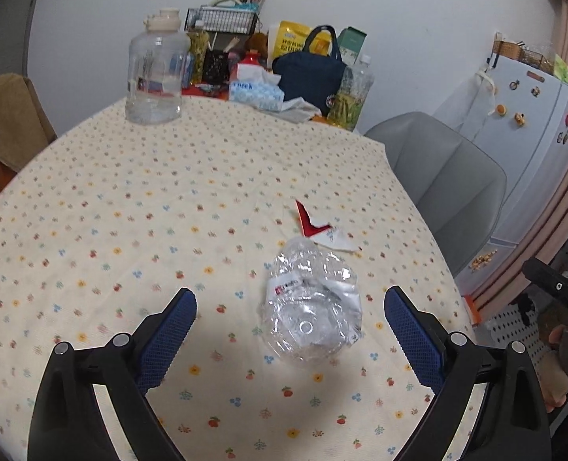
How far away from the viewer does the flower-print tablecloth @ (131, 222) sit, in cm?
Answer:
21.0 cm, roughly.
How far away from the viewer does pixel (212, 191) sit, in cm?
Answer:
27.8 cm, roughly.
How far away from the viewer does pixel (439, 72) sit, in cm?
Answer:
81.1 cm, roughly.
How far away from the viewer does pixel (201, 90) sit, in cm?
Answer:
61.9 cm, roughly.
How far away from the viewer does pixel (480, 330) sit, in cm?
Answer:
113.1 cm, roughly.
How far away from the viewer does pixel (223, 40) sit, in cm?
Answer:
65.2 cm, roughly.
